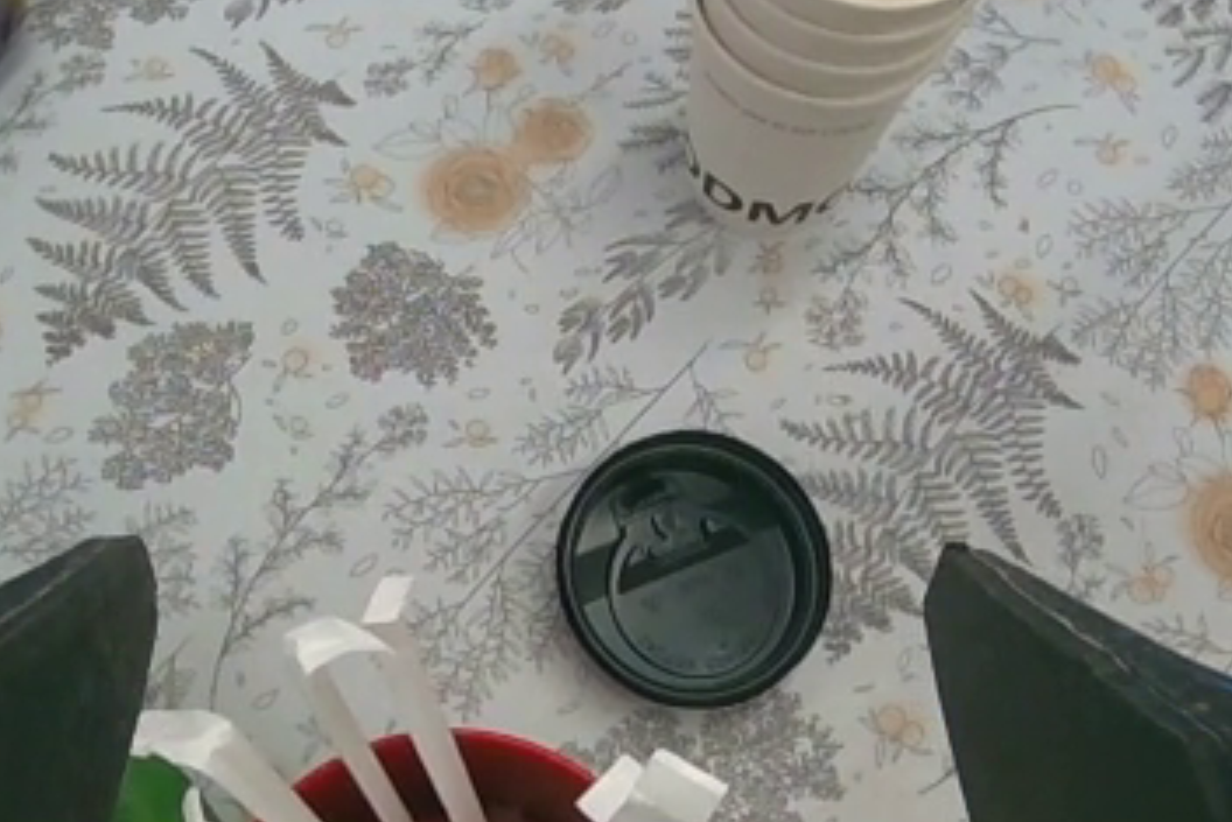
* **width (the black lid):** 91 mm
